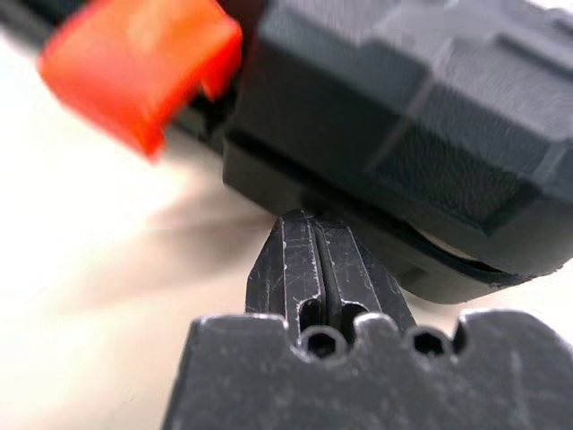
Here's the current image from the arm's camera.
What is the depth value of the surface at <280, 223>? 3.0 in
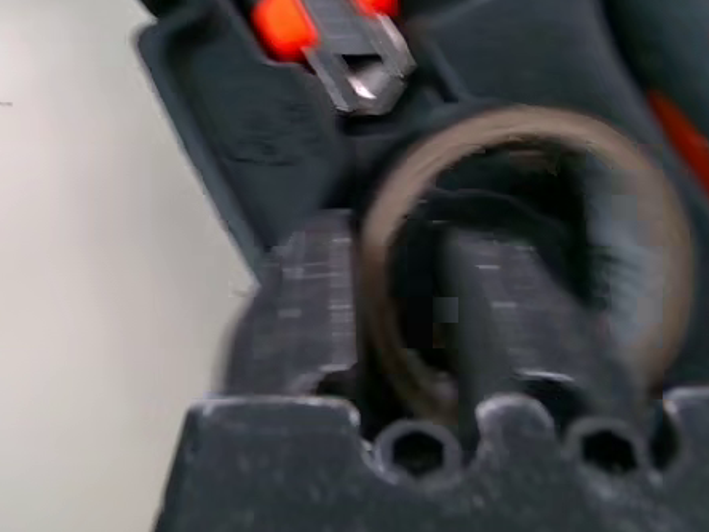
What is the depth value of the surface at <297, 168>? 4.4 in
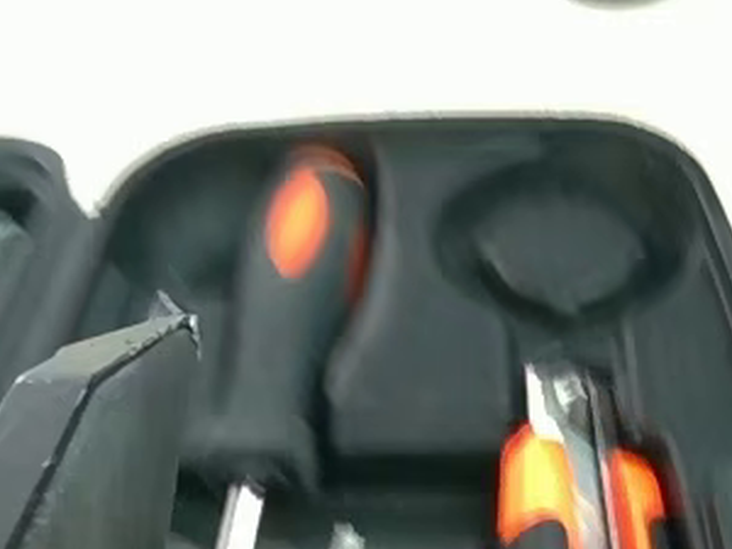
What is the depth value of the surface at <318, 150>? 9.1 in
